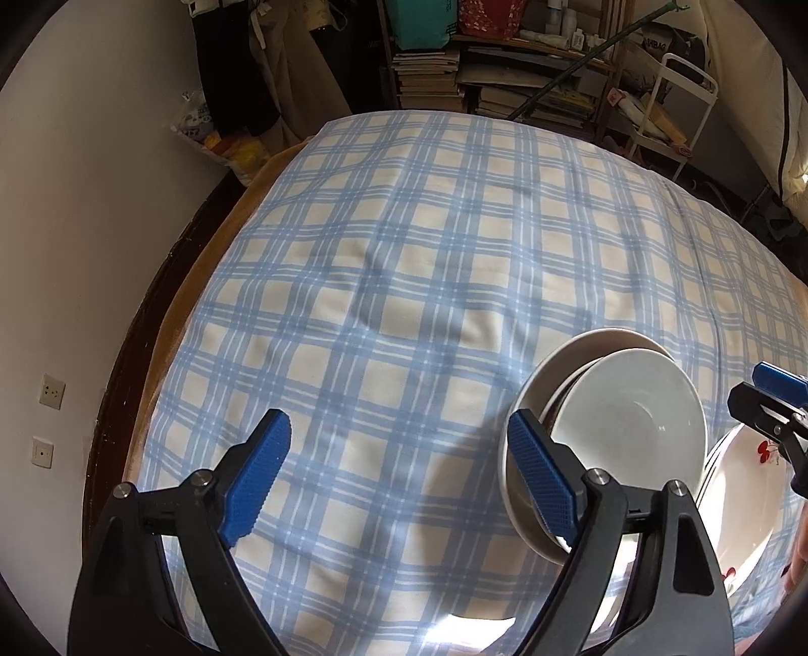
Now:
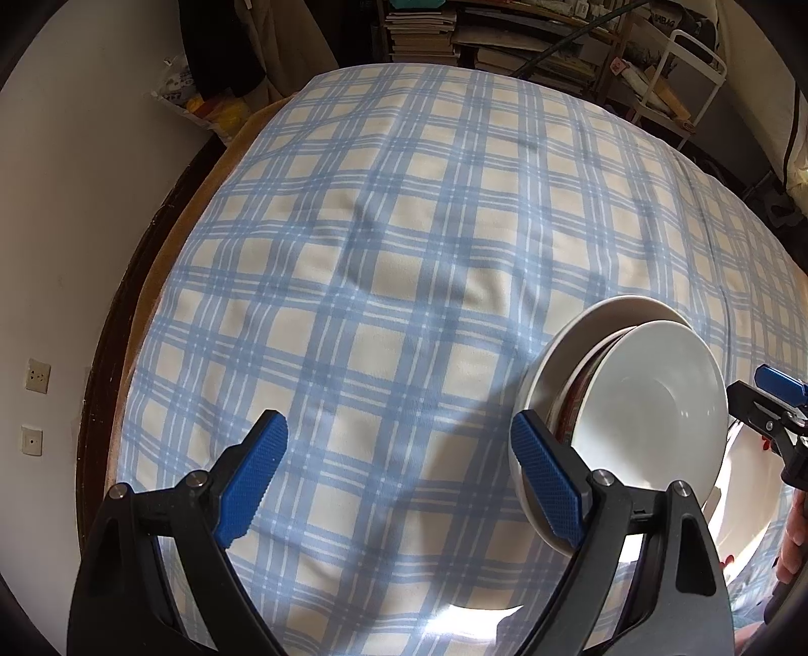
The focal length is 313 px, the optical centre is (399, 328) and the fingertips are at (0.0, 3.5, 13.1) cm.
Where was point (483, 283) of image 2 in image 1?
[478, 323]
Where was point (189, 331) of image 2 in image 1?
[214, 361]
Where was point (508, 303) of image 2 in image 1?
[500, 340]
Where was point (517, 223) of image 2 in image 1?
[510, 267]
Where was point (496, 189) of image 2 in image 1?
[491, 236]
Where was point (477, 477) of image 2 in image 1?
[473, 494]
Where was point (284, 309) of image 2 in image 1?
[302, 345]
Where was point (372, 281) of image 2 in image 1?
[380, 322]
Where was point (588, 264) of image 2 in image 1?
[575, 301]
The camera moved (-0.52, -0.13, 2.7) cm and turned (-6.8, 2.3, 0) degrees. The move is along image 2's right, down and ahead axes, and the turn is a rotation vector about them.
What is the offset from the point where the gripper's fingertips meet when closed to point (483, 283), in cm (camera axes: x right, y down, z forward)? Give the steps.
Match in image 1: (478, 323)
Lens distortion: small
With the camera's turn undone = (478, 323) rotated by (6.8, -2.3, 0) degrees = (465, 286)
Shift in x = 465 - 483 = -18 px
Pixels from centre = 465 - 399 = 66 px
Depth = (focal length * move right - pixels from centre * move ahead) / shift = (313 * (-0.52) - 66 * 2.7) / (-18) = (-162.76 - 178.2) / (-18) = -340.96 / (-18) = 18.9 cm
Right of the camera: about 5.2 cm
Down from the camera: about -2.8 cm
From the fingertips = (right, down, depth) - fingertips = (5.2, -2.8, 18.9) - (0.0, 3.5, 13.1) = (5.2, -6.3, 5.8) cm
Between the fingers? no
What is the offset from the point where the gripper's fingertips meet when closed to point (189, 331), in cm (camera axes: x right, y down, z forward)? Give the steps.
Match in image 1: (214, 361)
Lens distortion: too large to triangulate
Estimated depth: about 21.0 cm
Right of the camera: about -17.0 cm
Down from the camera: about 0.2 cm
From the fingertips = (right, down, depth) - fingertips = (-17.0, 0.2, 21.0) - (0.0, 3.5, 13.1) = (-17.0, -3.3, 7.9) cm
Between the fingers? no
